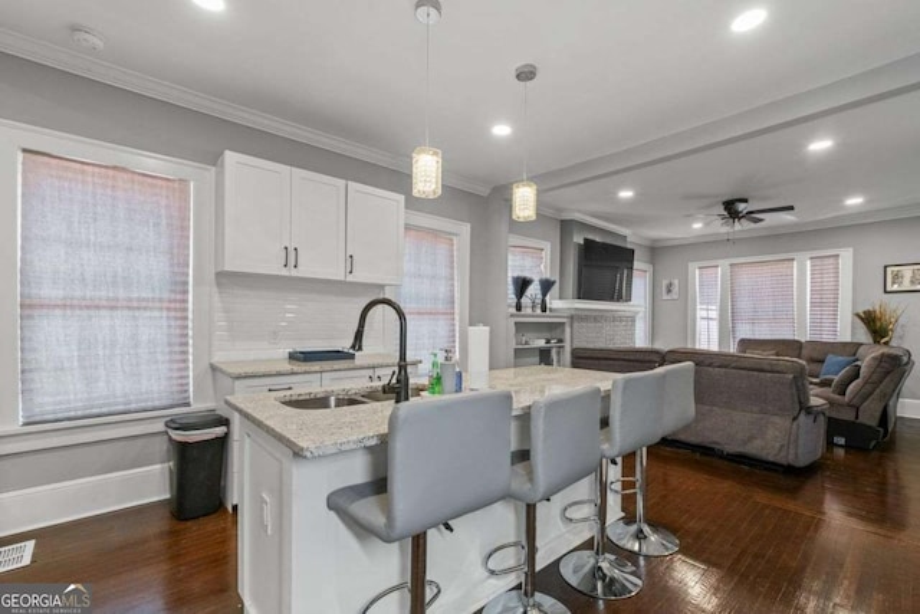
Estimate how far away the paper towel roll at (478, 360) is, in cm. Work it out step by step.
Endpoints: (478, 324), (478, 389)
Physical size ≈ 33.2 cm
Size in pixels = 389 − 324 = 65 px
Focal length ≈ 430 px
Depth = focal length × physical size / size in pixels = 430 × 33.2 / 65 = 219.6 cm
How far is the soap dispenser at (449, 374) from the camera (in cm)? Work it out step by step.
Endpoints: (446, 349), (451, 393)
Physical size ≈ 20.2 cm
Size in pixels = √((451 − 446)² + (393 − 349)²) = 44 px
Depth = focal length × physical size / size in pixels = 430 × 20.2 / 44 = 197.4 cm
